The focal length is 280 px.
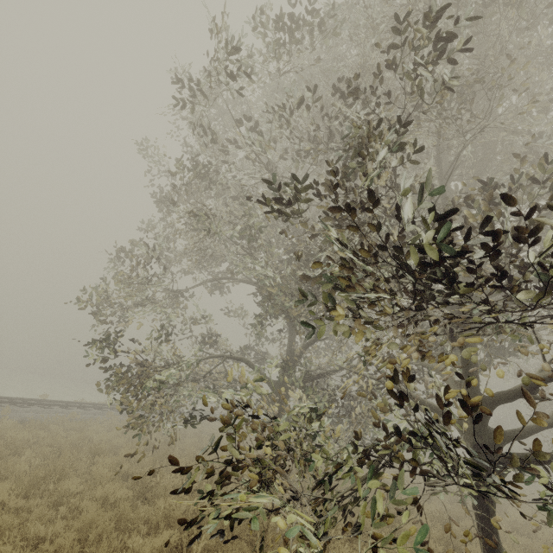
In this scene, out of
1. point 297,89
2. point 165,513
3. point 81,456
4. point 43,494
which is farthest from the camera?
point 81,456

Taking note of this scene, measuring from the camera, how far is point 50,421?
1355 centimetres

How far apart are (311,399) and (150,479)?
4915 millimetres

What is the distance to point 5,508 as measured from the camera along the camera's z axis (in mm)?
5156

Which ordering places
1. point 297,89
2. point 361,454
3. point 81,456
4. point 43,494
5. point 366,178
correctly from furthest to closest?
point 81,456
point 43,494
point 297,89
point 361,454
point 366,178

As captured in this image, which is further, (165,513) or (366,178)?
(165,513)

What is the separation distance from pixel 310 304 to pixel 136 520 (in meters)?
6.15

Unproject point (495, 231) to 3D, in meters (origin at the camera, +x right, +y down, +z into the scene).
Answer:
(1.62, -0.34, 2.04)

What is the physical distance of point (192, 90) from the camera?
5914 mm

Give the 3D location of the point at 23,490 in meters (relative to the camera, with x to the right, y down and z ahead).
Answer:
(-5.49, 4.64, 6.00)

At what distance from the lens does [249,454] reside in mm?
3156

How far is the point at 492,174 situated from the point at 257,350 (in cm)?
1125

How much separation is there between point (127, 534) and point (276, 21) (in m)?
10.3

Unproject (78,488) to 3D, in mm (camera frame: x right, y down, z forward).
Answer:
(-4889, 5229, 6816)

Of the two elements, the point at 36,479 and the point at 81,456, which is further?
the point at 81,456

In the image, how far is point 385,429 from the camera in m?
3.93

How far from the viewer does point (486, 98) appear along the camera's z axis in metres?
8.15

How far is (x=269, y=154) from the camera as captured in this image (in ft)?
20.8

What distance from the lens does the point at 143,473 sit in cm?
777

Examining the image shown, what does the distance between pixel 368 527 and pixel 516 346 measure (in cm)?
678

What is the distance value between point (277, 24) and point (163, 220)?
882cm

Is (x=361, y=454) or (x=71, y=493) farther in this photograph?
(x=71, y=493)
